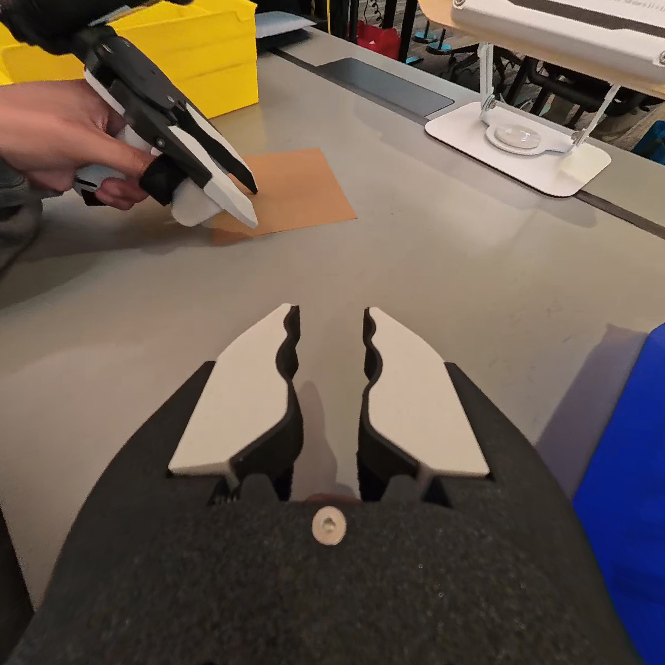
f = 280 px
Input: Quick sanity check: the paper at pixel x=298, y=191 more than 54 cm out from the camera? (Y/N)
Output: N
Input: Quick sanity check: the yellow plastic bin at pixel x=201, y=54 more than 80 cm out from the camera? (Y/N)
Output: N
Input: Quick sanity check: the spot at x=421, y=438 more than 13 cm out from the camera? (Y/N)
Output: N
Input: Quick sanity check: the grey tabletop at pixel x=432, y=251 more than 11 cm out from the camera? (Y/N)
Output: Y
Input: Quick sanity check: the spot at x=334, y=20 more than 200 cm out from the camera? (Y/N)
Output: N
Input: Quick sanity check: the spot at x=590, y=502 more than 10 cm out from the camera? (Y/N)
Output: Y
